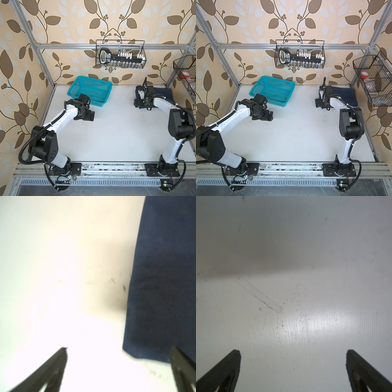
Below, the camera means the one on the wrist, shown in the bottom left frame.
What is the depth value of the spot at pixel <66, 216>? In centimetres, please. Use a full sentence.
The spot at pixel <66, 216> appears at a camera distance of 18.0 cm.
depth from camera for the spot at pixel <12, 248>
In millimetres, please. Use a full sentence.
The spot at pixel <12, 248> sits 194 mm from the camera.
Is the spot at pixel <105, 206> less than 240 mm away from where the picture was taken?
yes
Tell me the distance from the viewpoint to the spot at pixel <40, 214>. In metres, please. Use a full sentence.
The distance between the lens and the spot at pixel <40, 214> is 0.189 m.
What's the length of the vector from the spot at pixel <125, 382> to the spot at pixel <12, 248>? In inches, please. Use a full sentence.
The actual distance between the spot at pixel <125, 382> and the spot at pixel <12, 248> is close to 9.8 in.
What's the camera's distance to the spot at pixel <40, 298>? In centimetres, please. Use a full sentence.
The z-distance from the camera to the spot at pixel <40, 298> is 18.0 cm.
